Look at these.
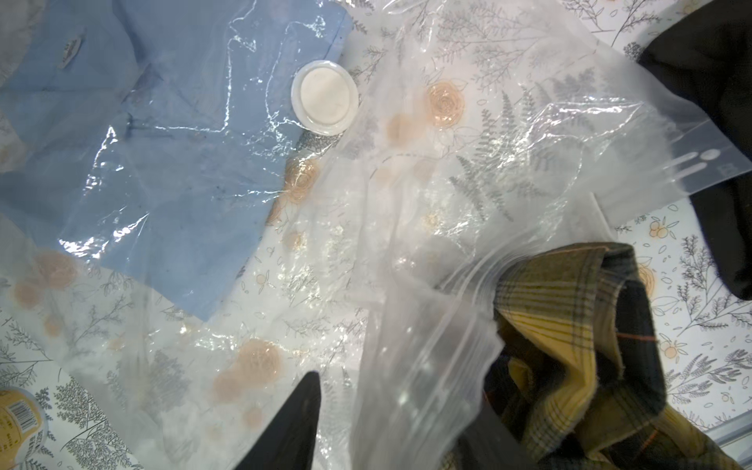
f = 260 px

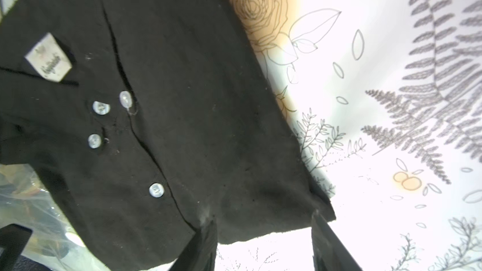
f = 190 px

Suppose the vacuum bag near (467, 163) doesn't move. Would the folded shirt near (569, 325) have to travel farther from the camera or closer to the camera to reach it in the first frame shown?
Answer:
Farther.
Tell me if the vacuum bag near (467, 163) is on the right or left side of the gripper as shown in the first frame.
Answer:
Right.
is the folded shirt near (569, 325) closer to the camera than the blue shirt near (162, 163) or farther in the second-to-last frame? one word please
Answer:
Closer.
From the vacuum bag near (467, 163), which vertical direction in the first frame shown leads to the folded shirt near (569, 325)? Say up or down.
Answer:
Down.
